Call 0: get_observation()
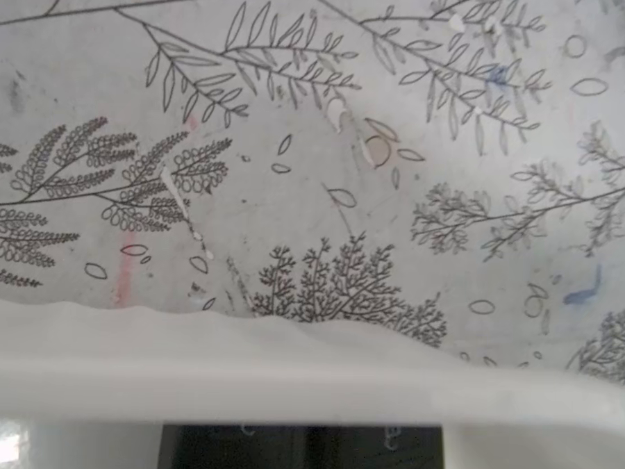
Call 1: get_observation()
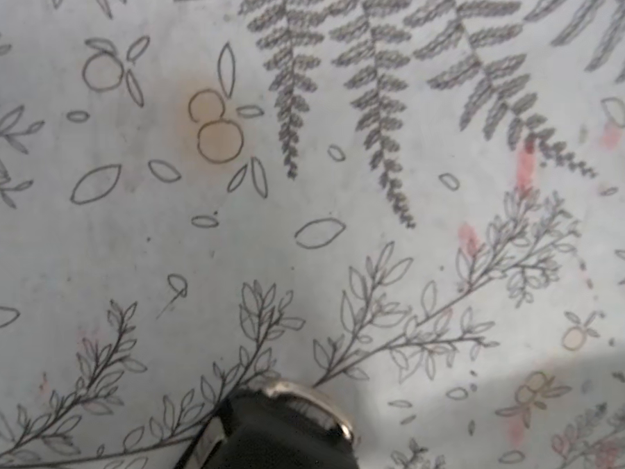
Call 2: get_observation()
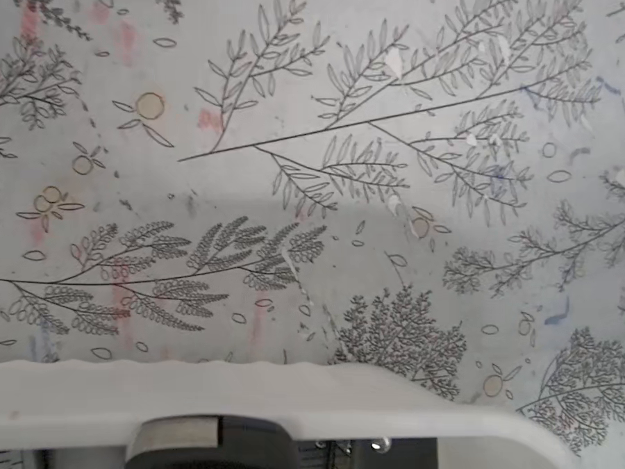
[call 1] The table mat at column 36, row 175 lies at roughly 0.077m from the camera.
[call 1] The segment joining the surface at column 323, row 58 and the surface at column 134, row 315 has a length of 0.060m.
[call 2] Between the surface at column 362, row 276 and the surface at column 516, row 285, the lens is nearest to the surface at column 362, row 276.
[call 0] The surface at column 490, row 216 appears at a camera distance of 0.142m.
